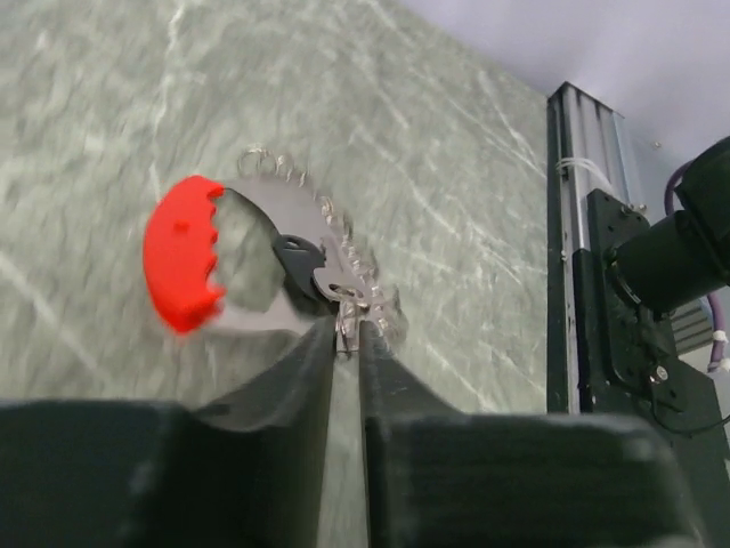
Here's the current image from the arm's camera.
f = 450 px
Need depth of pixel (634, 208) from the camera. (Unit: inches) The camera is 17.1 inches from pixel (634, 208).
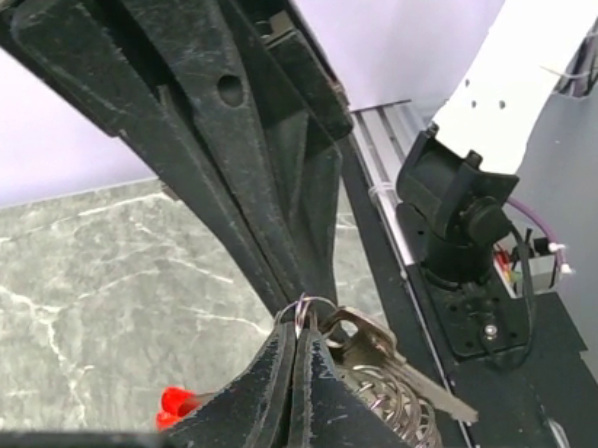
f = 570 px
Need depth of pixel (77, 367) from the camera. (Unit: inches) The camera is 20.7 inches from pixel (77, 367).
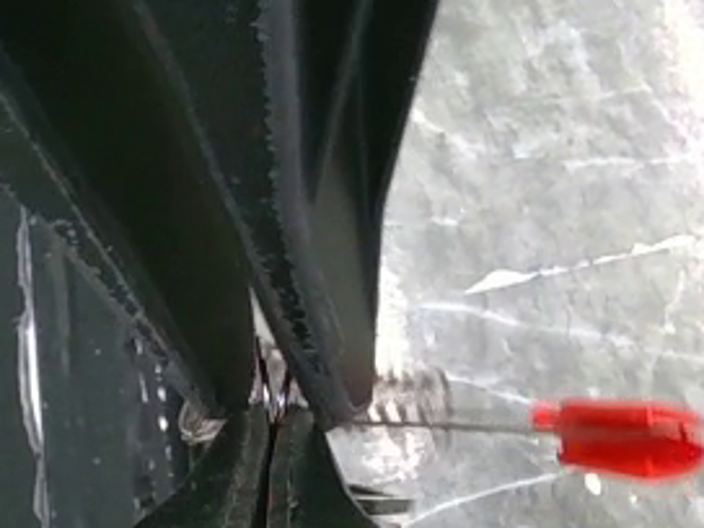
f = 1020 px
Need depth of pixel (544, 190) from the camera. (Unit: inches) The camera is 16.5 inches from pixel (544, 190).
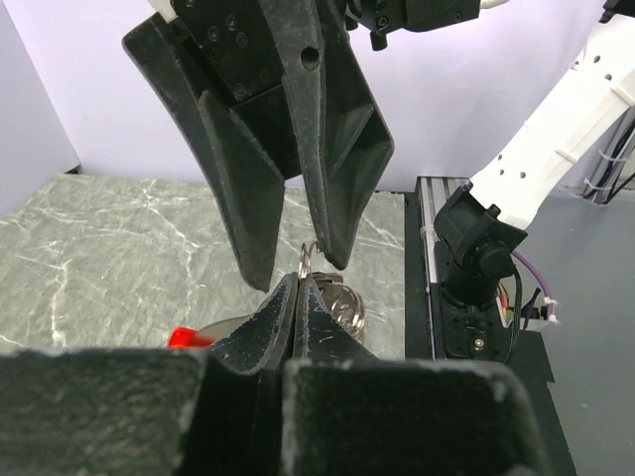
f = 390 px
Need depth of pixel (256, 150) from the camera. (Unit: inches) The camera is 7.5 inches from pixel (256, 150).
